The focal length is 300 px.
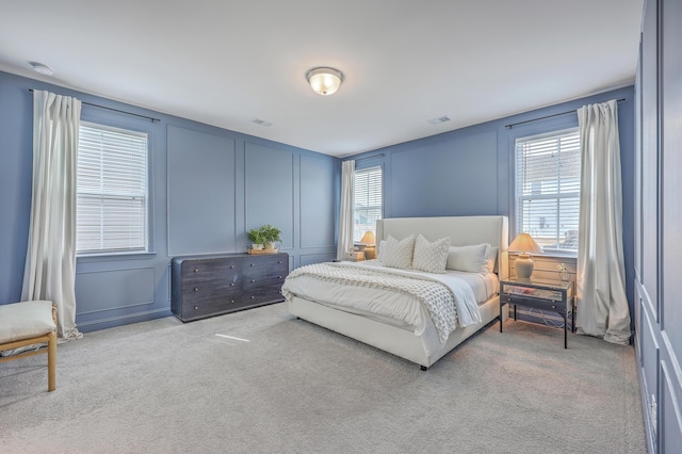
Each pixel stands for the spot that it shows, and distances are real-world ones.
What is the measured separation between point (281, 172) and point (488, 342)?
13.2 feet

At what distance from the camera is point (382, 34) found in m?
2.34

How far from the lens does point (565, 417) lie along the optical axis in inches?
75.3

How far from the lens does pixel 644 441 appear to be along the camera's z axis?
1695 mm

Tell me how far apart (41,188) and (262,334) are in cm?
269

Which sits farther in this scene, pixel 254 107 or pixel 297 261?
pixel 297 261

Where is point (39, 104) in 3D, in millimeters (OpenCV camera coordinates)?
(-3081, -1249, 3086)

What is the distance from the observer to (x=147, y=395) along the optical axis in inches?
85.3

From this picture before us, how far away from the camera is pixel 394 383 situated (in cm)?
235

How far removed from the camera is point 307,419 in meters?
1.92

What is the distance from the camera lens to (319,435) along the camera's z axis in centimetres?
178

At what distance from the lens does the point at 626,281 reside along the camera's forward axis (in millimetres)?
3162

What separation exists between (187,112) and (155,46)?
1.56 metres

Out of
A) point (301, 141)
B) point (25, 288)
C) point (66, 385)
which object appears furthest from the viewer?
point (301, 141)

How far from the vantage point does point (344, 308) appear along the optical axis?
3150 mm

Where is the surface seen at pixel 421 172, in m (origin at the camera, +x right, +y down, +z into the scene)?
(1.33, -0.91, 4.97)

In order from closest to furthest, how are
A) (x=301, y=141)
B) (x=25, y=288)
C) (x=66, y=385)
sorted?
(x=66, y=385)
(x=25, y=288)
(x=301, y=141)

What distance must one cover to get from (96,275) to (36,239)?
699mm

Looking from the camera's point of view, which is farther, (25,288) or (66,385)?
(25,288)

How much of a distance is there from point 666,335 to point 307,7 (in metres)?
2.55

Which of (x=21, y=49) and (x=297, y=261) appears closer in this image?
(x=21, y=49)

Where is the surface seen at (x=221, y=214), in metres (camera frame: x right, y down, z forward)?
(-1.83, -0.19, 4.60)

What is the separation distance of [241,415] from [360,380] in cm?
91
